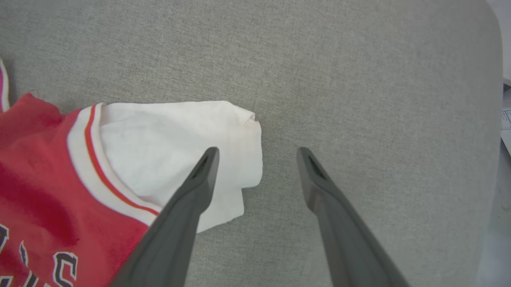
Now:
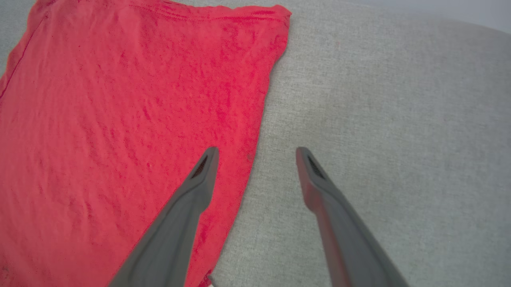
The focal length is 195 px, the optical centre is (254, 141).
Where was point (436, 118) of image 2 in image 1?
[409, 15]
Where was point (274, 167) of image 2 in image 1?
[274, 35]
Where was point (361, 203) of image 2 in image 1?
[351, 76]
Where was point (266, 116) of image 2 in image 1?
out of view
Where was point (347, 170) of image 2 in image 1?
[340, 45]
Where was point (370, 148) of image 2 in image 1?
[358, 30]
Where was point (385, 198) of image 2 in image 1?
[371, 73]
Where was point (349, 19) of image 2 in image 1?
out of view
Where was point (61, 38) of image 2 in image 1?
out of view
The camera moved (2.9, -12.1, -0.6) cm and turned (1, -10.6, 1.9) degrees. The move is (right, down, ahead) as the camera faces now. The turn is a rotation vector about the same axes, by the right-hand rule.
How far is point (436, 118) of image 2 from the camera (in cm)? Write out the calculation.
In image 1: (409, 15)
Lens distortion: too large to triangulate
Estimated depth ≈ 18.0 cm
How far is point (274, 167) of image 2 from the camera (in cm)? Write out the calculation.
In image 1: (274, 35)
Lens distortion: small
Without the rotation = (274, 35) rotated by (-1, 10.6, -1.9) degrees = (308, 35)
Parallax in y = 35 − 167 = -132 px
Pixels from centre = 35 − 141 = -106 px
Depth = (focal length × move down − pixels from centre × move ahead) / parallax = (195 × (-12.1) − (-106) × (-0.6)) / (-132) = (-2359.5 − 63.6) / (-132) = -2423.1 / (-132) = 18.4 cm
